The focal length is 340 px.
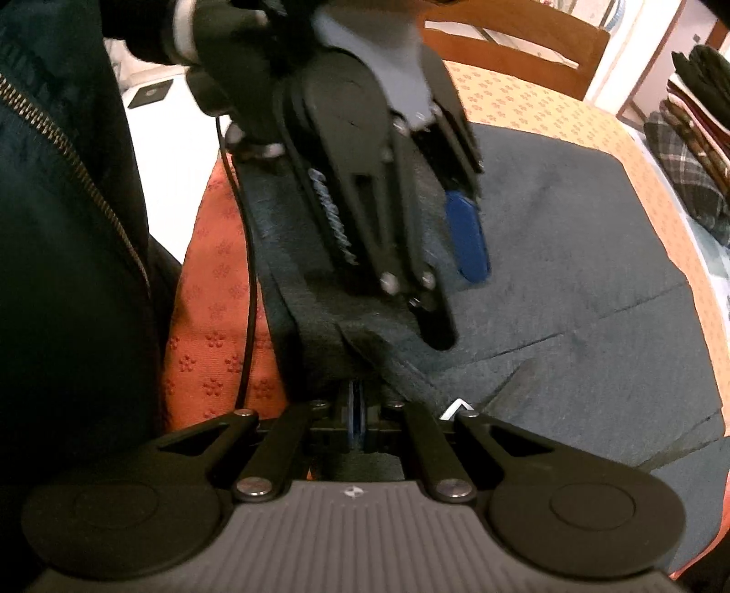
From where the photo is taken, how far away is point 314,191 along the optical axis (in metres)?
0.11

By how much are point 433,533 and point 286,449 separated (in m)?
0.04

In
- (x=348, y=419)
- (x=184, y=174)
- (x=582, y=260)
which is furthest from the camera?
(x=184, y=174)

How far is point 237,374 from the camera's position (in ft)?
0.59

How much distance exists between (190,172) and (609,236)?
4.729 feet

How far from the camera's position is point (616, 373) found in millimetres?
181

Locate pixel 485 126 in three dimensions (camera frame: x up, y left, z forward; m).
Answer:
(0.156, -0.111, 0.247)

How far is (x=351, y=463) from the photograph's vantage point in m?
0.15

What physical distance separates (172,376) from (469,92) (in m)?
0.41

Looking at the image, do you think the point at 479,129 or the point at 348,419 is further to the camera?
the point at 479,129

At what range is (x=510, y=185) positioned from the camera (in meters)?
0.24

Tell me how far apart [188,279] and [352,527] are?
0.20m

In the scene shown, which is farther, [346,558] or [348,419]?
[348,419]

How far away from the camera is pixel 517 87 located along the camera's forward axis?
1.147 feet

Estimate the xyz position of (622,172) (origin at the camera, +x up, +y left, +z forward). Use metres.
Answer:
(0.147, -0.288, 0.263)

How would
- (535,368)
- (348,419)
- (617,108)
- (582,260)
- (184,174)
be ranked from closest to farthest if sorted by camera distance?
(348,419) < (535,368) < (582,260) < (184,174) < (617,108)

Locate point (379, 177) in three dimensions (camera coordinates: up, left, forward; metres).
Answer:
(0.046, -0.008, 0.114)

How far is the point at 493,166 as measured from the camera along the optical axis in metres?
0.24

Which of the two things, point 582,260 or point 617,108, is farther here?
point 617,108

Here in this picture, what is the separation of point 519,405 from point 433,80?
18.6 centimetres

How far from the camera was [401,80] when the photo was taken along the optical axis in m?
0.12

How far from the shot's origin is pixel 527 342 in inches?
7.57

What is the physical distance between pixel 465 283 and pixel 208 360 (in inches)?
6.40
